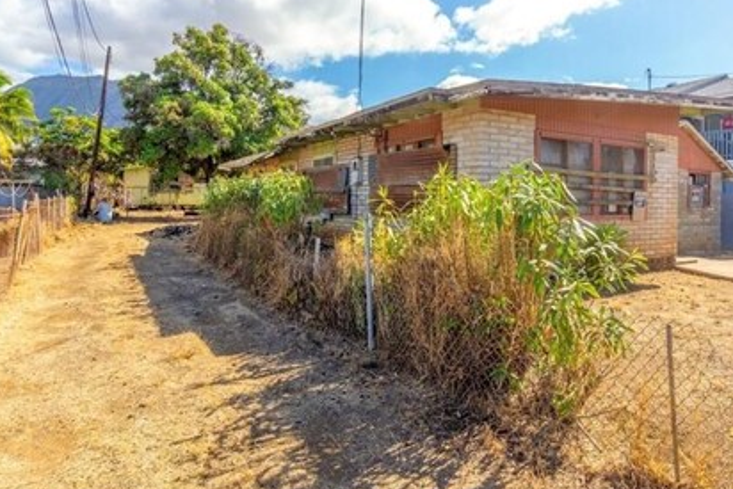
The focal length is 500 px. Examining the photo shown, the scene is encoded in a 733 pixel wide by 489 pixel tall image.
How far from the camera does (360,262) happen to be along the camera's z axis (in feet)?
18.1

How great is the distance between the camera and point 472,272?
3719 millimetres

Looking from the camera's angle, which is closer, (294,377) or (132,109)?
(294,377)

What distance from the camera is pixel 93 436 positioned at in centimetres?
377

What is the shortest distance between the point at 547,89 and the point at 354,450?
5669mm

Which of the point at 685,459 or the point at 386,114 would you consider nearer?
the point at 685,459

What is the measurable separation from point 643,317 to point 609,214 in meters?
2.93

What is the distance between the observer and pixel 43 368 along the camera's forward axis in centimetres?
525

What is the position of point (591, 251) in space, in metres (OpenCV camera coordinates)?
(1.59, 0.04, 3.40)

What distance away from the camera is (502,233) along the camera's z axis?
3518 millimetres

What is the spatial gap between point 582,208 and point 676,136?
113 inches

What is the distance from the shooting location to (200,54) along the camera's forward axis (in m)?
28.6

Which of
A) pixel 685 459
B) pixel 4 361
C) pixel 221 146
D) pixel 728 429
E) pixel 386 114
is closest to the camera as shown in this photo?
pixel 685 459

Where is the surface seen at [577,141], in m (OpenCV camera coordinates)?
(3.54, -1.74, 7.98)

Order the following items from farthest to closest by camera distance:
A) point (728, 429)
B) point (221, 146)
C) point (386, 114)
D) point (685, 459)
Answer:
point (221, 146) > point (386, 114) > point (728, 429) > point (685, 459)

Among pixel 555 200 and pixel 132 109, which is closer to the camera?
pixel 555 200

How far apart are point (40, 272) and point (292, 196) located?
5723mm

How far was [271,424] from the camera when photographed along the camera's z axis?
3.75 meters

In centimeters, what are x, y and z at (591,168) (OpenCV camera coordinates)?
(384, -131, 812)

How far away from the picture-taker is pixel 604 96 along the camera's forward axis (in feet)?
24.1

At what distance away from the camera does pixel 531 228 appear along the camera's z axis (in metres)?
3.40

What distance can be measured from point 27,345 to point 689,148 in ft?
45.0

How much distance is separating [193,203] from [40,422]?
3257 cm
